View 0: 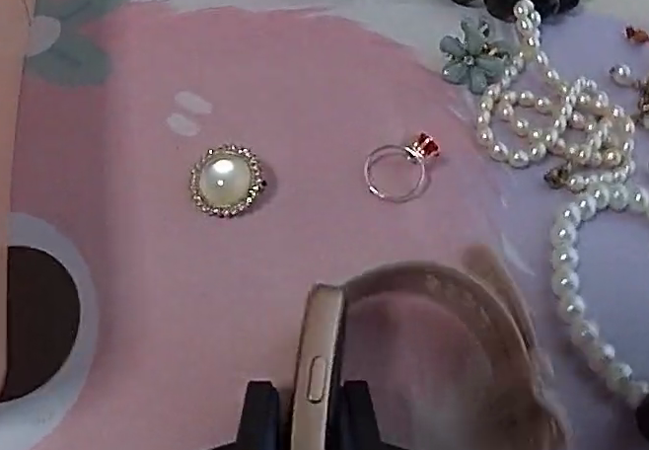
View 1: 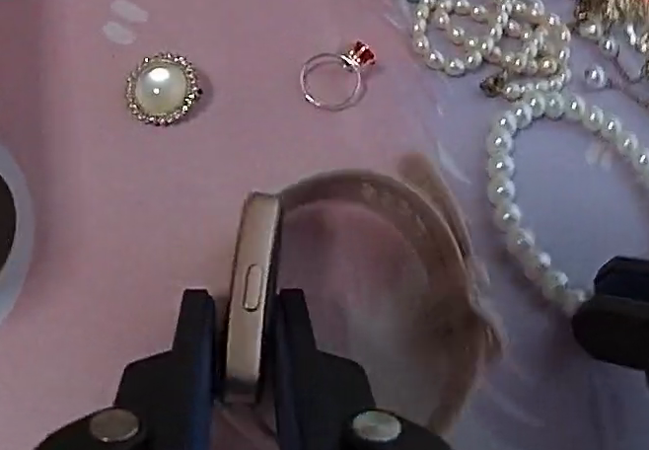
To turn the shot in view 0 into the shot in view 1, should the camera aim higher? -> no
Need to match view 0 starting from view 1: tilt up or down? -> up
